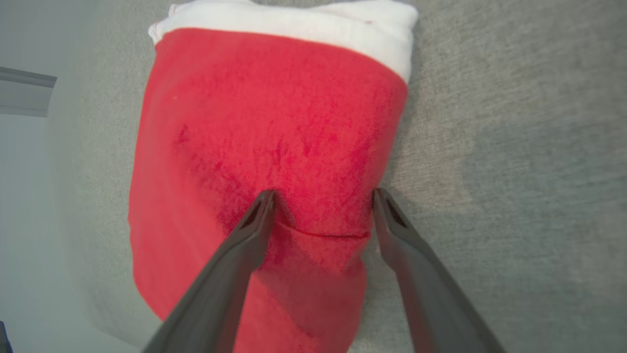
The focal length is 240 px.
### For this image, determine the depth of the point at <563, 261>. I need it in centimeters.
8.2 cm

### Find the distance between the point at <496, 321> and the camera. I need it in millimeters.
95 mm

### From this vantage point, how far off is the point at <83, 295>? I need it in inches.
13.7 in

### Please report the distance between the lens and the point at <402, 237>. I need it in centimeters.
7.9 cm

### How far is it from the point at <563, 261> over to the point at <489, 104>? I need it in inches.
2.5 in

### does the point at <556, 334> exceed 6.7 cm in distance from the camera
yes

